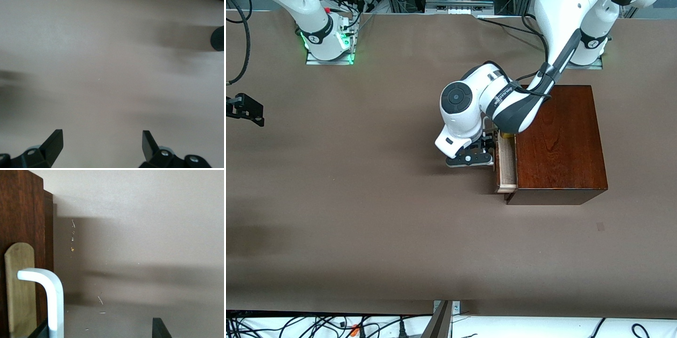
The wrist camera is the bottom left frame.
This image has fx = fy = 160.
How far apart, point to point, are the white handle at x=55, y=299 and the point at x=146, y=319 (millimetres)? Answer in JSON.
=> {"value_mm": 205}
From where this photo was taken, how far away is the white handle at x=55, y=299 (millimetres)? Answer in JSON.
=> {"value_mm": 127}
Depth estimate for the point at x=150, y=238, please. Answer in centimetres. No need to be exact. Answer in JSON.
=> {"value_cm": 27}
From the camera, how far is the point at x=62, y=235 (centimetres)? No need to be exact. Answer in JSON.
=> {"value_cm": 29}
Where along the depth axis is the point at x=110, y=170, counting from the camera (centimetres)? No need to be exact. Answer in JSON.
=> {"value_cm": 27}
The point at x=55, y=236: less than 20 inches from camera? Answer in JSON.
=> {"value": true}
